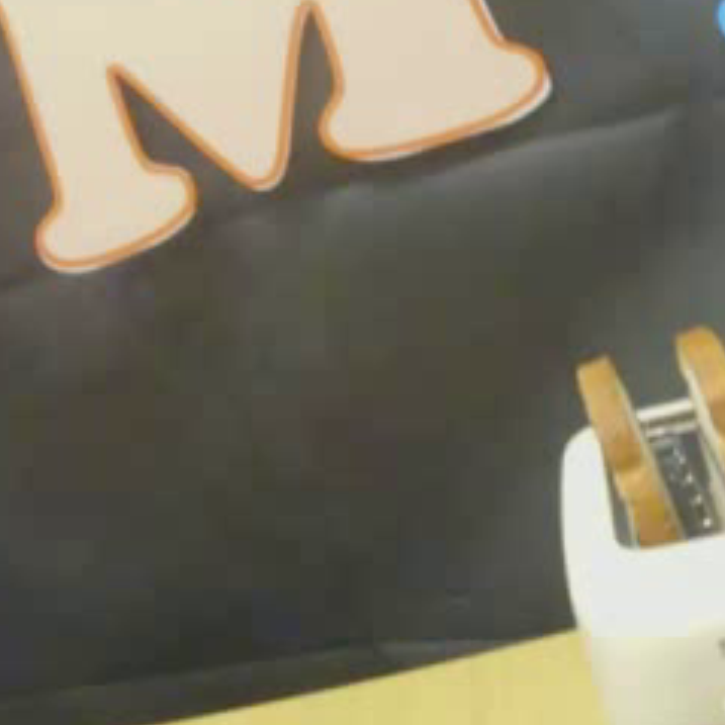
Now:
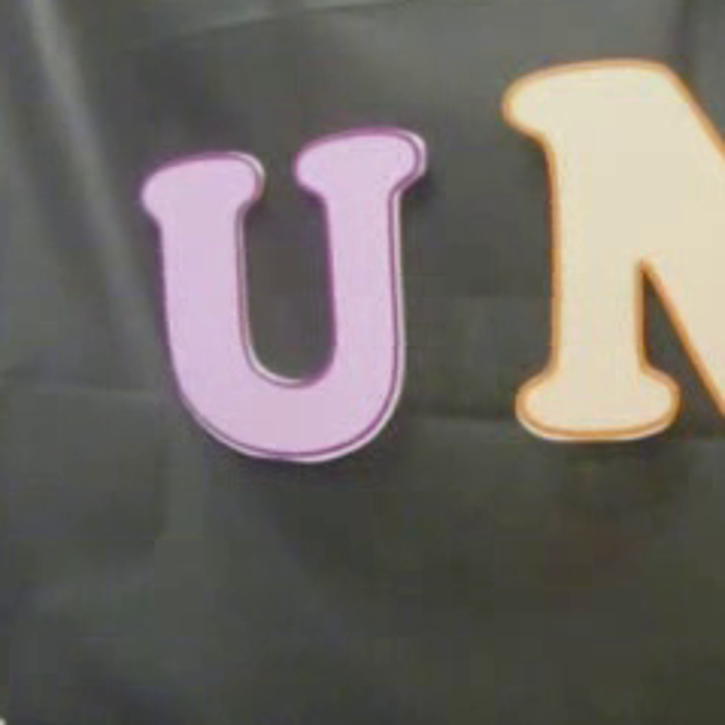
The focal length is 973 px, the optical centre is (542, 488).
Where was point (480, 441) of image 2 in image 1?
[38, 303]
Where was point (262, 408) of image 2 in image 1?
out of view
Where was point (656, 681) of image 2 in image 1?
[298, 487]
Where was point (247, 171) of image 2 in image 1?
out of view
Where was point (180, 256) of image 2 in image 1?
out of view
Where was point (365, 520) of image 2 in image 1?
out of view
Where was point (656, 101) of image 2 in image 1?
out of view
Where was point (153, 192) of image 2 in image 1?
out of view
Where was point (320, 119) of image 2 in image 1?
out of view
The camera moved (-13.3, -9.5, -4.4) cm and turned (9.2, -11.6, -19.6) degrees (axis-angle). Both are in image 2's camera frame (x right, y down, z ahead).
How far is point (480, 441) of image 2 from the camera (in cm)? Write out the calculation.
In image 1: (38, 303)
Lens distortion: too large to triangulate
Estimated depth ≈ 74.2 cm
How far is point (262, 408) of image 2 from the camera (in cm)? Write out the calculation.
In image 1: out of view, so can't triangulate
Estimated depth ≈ 75.8 cm
